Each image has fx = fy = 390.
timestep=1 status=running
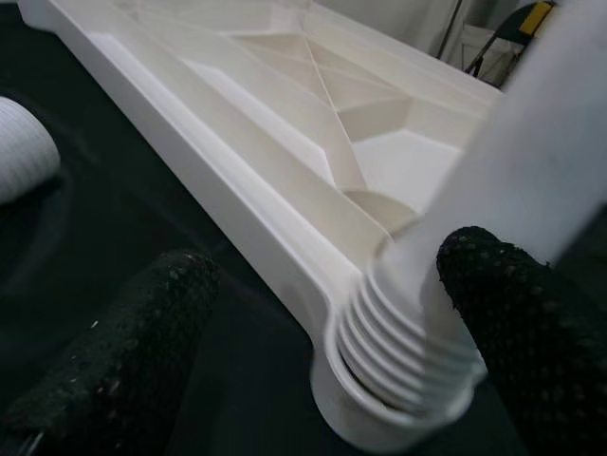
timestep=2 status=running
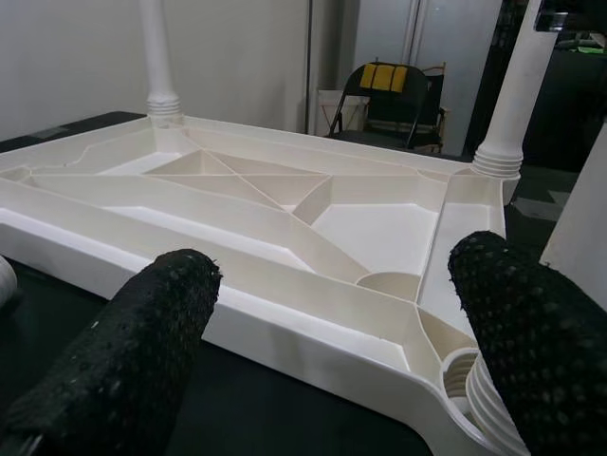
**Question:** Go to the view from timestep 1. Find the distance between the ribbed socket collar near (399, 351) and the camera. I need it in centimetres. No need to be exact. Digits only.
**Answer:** 11

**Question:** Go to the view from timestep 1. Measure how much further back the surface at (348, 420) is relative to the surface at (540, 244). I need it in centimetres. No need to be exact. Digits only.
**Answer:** 5

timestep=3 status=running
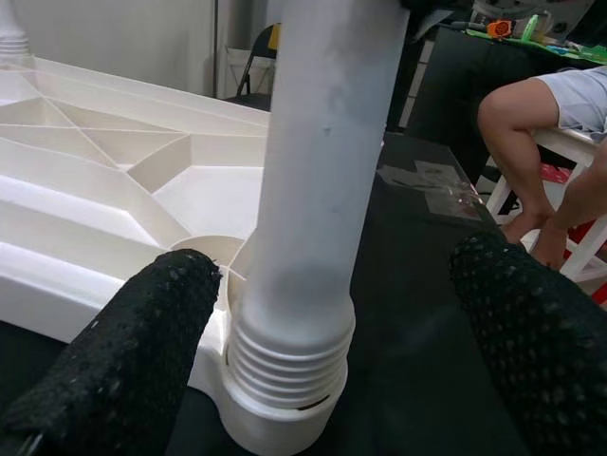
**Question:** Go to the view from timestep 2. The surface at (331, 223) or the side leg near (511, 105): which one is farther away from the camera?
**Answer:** side leg near (511, 105)

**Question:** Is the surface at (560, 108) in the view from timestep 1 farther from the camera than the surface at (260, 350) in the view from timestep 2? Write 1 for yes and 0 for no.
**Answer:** 0

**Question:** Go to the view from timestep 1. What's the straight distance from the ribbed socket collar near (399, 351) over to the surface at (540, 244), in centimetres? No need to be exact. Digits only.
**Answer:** 5

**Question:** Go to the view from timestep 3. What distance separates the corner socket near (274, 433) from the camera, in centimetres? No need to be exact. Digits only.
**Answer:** 17

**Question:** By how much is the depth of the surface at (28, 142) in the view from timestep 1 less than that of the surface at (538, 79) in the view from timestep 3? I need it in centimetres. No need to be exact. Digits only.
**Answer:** 81

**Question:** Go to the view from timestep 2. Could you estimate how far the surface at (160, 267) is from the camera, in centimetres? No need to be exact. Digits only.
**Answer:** 8

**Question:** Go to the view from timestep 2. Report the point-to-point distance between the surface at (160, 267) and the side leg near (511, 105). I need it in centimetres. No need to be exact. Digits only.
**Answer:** 47

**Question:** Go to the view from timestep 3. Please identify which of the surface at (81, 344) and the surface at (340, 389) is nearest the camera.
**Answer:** surface at (81, 344)

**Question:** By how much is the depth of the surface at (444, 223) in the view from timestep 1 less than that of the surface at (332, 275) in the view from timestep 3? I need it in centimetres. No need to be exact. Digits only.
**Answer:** 4

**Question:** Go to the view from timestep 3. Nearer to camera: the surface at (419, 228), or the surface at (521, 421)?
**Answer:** surface at (521, 421)

